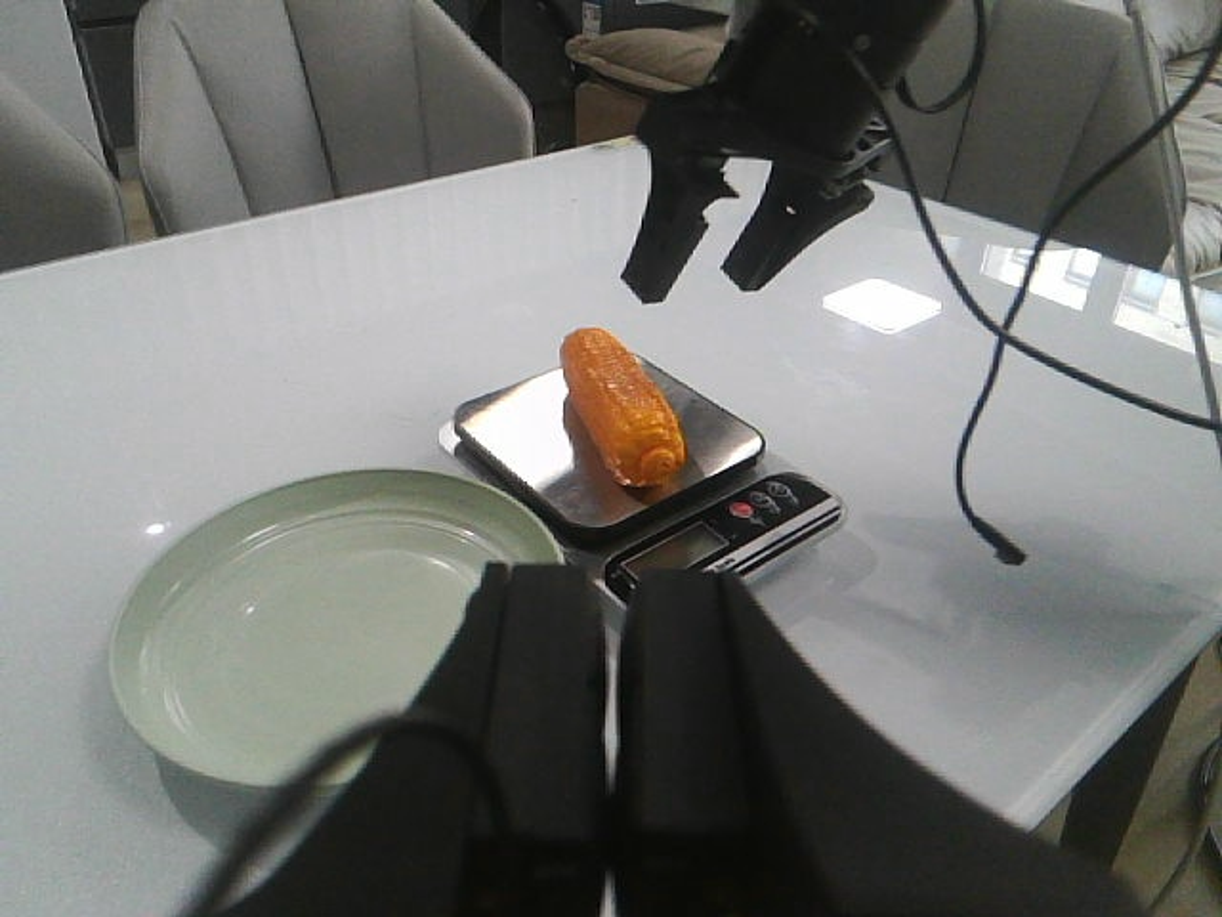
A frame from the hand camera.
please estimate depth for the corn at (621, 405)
47.6 cm
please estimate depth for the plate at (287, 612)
44.1 cm
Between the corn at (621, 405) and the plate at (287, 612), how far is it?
18.8 cm
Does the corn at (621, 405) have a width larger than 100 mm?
no
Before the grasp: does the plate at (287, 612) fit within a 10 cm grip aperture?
no
